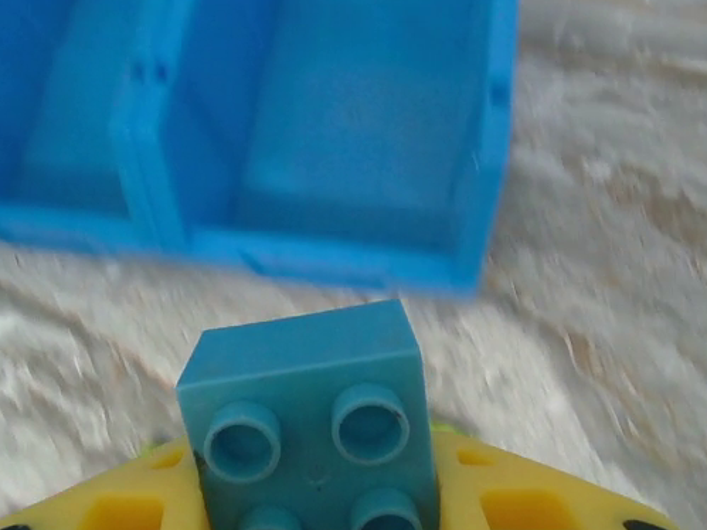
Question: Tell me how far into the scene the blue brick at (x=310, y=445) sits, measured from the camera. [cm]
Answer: 7.1 centimeters

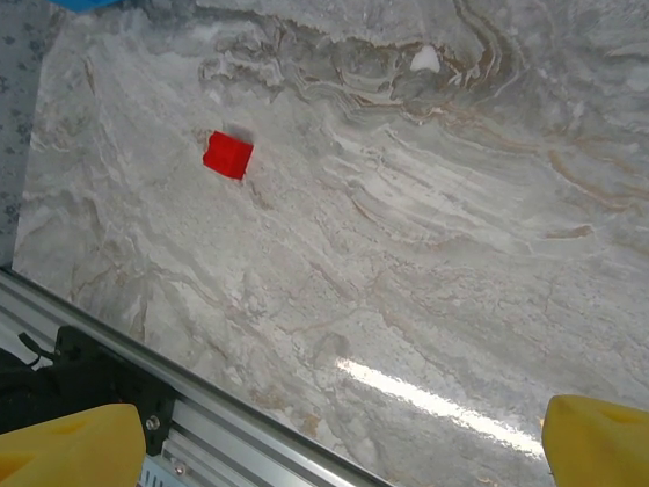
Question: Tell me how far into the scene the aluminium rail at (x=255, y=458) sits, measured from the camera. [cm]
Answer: 38.0 centimeters

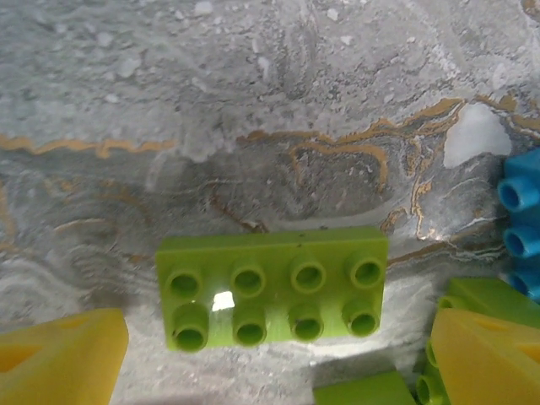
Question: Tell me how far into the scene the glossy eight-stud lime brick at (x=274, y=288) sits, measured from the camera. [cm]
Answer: 9.2 centimeters

